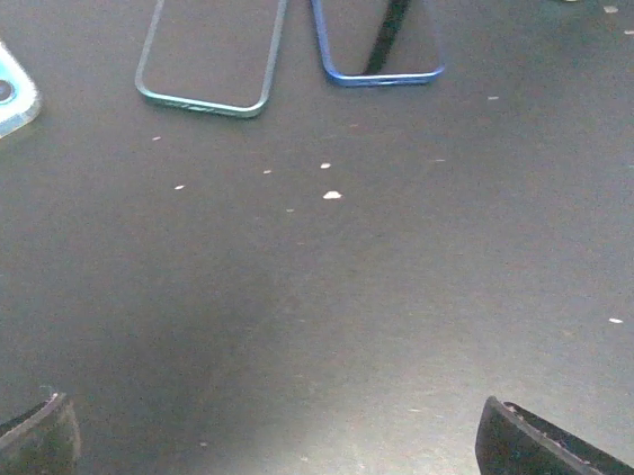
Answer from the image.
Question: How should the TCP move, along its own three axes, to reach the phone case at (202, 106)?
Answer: 4.3 cm left / 4.9 cm up / 18.4 cm forward.

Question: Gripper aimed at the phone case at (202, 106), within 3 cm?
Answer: No.

